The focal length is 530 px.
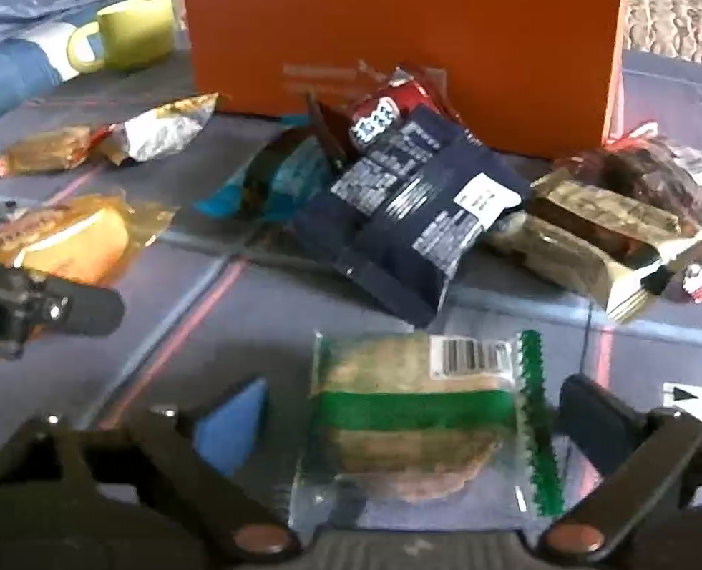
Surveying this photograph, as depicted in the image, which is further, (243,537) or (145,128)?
(145,128)

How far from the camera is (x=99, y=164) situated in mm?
328

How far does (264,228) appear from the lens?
245 mm

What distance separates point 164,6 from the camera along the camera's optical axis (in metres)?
0.500

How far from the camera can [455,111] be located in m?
0.266

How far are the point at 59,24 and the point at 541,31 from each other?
1051mm

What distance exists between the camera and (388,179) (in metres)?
0.204

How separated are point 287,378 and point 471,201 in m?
0.097

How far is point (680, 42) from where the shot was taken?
66.7cm

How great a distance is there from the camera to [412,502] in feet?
0.385

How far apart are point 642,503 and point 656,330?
0.439 ft

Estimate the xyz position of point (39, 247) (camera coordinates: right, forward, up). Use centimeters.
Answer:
(-12.1, 18.0, 1.2)

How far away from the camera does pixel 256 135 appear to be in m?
0.329

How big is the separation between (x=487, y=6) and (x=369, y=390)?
0.674 ft

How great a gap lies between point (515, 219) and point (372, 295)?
0.066 metres

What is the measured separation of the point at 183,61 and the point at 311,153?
36.3 centimetres

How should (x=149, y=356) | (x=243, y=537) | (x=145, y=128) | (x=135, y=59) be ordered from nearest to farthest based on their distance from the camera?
1. (x=243, y=537)
2. (x=149, y=356)
3. (x=145, y=128)
4. (x=135, y=59)

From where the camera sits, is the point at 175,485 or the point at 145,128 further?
the point at 145,128

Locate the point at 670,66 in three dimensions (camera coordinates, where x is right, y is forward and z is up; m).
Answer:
(0.297, 0.408, 0.207)

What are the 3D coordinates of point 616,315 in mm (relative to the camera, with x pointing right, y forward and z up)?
(84, 156, -10)

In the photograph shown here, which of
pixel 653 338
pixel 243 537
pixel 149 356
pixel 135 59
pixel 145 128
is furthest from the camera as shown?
pixel 135 59

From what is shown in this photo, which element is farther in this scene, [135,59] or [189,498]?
[135,59]

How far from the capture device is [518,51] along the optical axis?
241 millimetres
